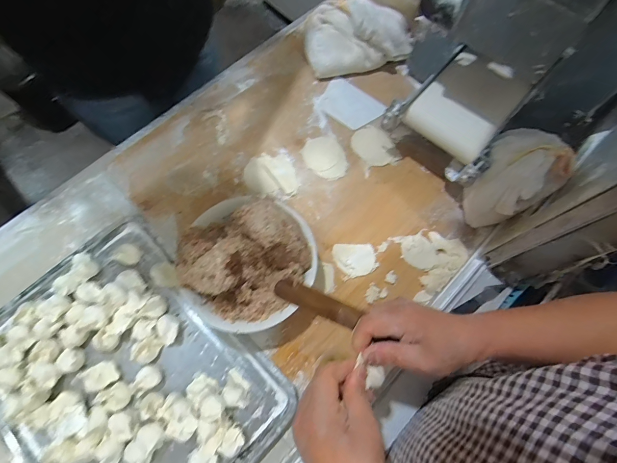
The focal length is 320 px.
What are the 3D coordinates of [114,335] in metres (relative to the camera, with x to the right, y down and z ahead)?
(-0.293, 0.157, 0.480)

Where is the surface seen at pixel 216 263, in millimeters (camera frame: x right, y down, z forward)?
(-112, 39, 388)

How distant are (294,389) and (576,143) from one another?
1.932ft

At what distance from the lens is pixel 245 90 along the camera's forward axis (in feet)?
2.03

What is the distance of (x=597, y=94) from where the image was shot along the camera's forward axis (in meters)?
0.45

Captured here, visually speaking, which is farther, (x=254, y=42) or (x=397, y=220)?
(x=254, y=42)

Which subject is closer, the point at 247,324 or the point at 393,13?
the point at 247,324

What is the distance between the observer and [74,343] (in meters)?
0.48

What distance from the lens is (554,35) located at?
1.138 ft

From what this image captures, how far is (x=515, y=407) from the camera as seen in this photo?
24.9cm

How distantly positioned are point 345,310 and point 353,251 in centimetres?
21.1

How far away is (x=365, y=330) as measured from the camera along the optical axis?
31.0 centimetres

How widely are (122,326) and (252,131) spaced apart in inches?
15.47

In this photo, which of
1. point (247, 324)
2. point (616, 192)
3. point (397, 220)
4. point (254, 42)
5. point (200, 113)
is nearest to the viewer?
point (616, 192)

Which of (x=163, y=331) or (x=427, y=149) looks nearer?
(x=163, y=331)

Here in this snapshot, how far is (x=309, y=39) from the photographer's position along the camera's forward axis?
0.64 metres

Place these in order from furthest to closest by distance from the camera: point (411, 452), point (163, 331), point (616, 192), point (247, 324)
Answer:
point (163, 331) > point (247, 324) > point (411, 452) > point (616, 192)

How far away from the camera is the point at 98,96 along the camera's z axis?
60.1cm

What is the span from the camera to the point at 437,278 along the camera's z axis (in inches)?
19.43

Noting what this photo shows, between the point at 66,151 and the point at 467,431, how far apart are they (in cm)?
181.7

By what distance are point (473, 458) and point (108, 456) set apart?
0.46m

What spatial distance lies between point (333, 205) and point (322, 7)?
406mm

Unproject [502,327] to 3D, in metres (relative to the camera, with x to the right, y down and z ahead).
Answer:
(0.193, 0.096, 0.316)
